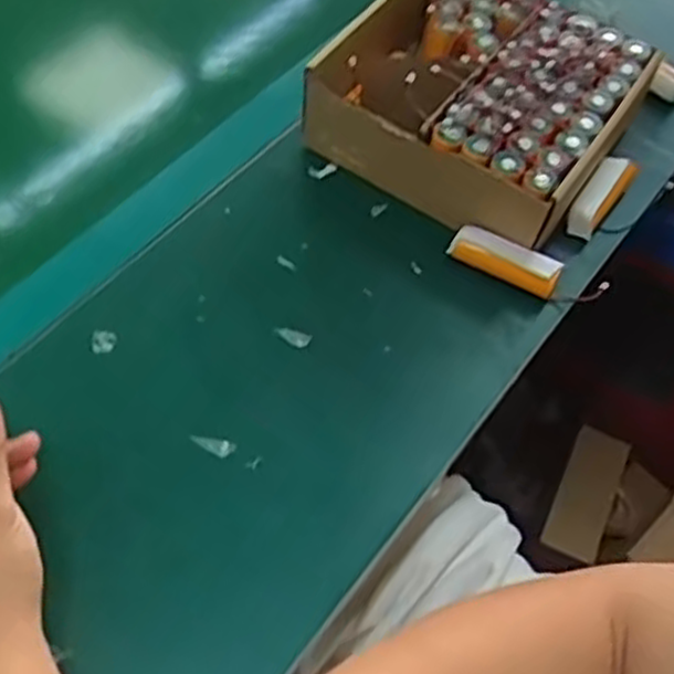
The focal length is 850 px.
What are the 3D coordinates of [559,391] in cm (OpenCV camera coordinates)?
(32.1, 7.9, 123.5)

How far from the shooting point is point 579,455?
1217 millimetres

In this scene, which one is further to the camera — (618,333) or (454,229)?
(618,333)

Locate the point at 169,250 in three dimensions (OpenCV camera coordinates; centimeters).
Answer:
(-11.2, -5.8, 56.8)

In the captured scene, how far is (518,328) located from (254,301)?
6.87 inches

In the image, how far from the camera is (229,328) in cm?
54.8

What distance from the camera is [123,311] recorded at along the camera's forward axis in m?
0.538

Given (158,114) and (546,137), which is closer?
(546,137)

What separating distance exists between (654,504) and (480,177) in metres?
0.880

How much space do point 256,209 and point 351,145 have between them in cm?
8.2

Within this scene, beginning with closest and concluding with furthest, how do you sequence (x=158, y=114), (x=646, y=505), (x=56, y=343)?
(x=56, y=343), (x=158, y=114), (x=646, y=505)

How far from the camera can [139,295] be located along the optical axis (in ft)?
1.793

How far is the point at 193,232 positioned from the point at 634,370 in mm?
789

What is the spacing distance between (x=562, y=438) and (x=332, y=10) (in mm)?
799

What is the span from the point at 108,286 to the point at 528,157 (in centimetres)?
28.2

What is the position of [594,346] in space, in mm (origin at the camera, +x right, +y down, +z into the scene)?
(333, 12, 1106)

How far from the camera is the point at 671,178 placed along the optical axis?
0.666m

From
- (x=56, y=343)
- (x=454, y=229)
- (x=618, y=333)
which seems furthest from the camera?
(x=618, y=333)

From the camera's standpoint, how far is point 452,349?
555 millimetres

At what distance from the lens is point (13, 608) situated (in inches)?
15.77

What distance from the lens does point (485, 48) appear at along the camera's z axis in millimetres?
599

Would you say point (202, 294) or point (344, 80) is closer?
point (202, 294)

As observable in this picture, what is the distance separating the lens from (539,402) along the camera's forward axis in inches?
49.80
